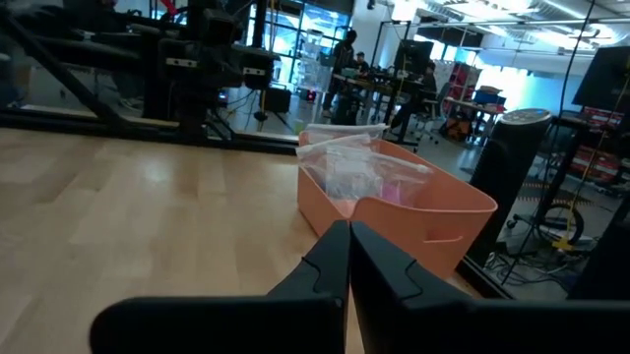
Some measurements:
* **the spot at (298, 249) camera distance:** 41.3cm.
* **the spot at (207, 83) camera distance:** 52.2cm.
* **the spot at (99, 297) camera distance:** 27.9cm.
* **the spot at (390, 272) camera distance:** 6.8cm.
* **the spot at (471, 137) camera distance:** 530.2cm.
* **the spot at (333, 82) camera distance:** 474.5cm.
